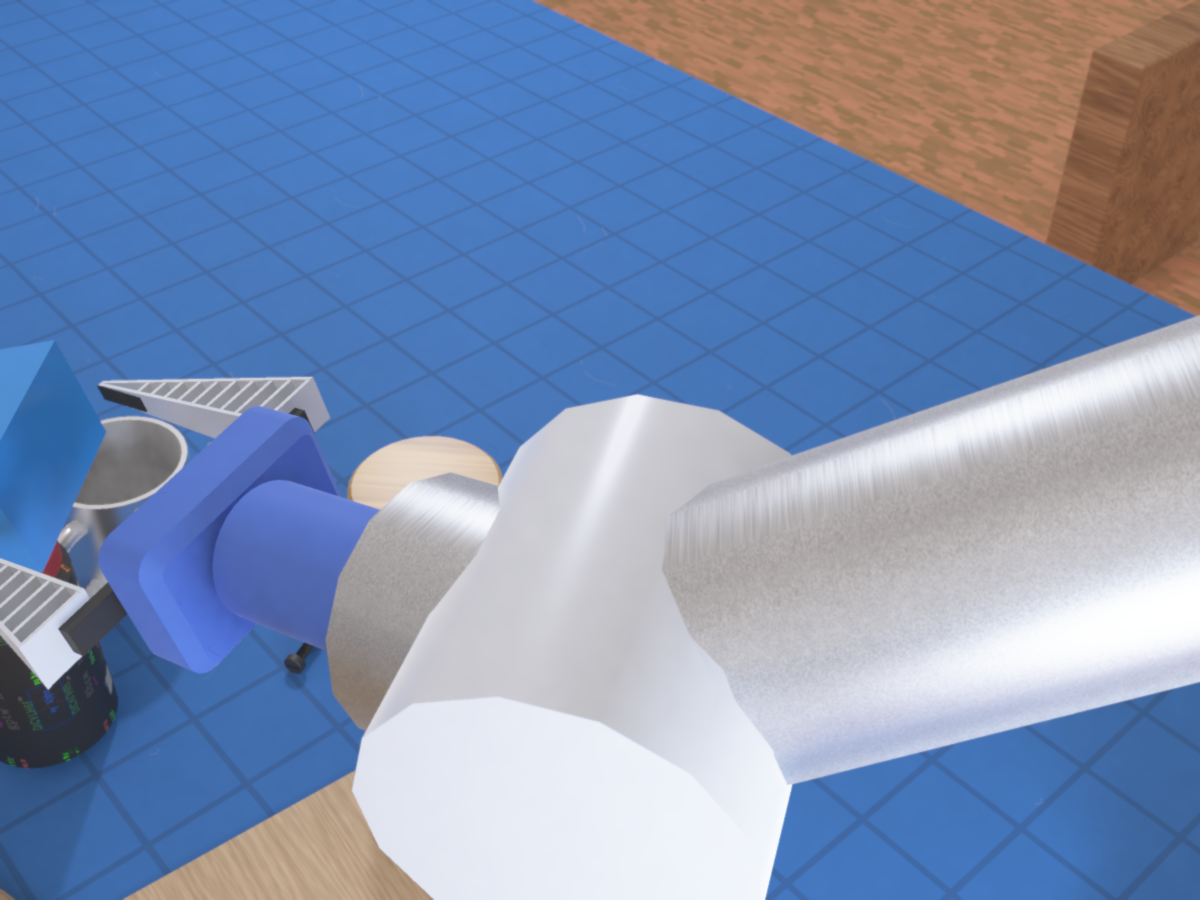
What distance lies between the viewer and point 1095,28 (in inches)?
136.22

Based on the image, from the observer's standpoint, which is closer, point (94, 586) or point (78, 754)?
point (78, 754)

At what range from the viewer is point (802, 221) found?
110.5 cm

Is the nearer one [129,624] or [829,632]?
[829,632]

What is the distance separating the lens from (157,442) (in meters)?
0.792

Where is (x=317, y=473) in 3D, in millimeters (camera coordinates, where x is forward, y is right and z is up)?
(464, -95, -8)

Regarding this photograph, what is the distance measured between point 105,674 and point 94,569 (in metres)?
0.080

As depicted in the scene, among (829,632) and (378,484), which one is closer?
(829,632)

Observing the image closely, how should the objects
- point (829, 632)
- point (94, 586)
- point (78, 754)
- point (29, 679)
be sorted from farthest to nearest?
point (94, 586) → point (78, 754) → point (29, 679) → point (829, 632)

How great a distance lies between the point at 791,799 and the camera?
0.683 m

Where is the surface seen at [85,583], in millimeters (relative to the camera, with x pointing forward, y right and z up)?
(773, -289, -75)

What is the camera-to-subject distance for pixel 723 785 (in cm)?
31.0

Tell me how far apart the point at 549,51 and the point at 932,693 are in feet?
3.725

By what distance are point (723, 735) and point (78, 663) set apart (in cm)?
45.4

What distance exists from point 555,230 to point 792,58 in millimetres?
2410

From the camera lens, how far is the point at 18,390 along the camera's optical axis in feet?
1.675

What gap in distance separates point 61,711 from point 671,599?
1.481 ft

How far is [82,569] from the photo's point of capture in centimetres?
76.4

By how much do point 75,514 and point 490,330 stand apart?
0.347 meters

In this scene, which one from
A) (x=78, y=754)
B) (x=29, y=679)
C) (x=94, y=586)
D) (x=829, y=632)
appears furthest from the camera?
(x=94, y=586)

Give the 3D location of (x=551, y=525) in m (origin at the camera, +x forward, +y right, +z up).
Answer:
(0.352, -0.012, -0.019)

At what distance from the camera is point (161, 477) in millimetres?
811

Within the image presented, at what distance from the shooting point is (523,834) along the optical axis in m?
0.336
